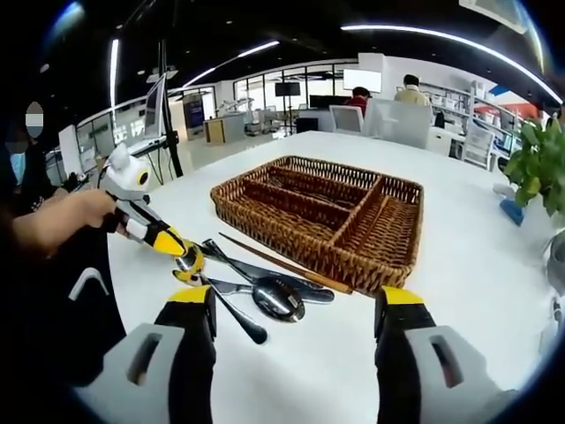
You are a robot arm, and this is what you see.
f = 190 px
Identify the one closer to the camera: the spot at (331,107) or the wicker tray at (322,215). wicker tray at (322,215)
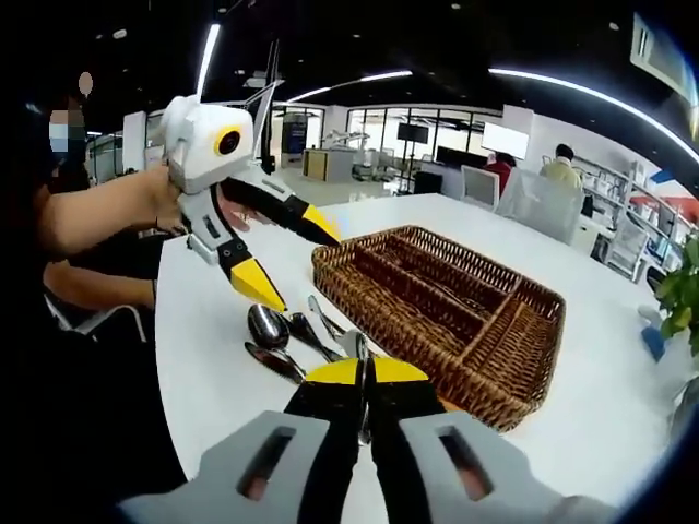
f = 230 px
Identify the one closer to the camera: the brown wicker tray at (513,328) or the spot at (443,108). brown wicker tray at (513,328)
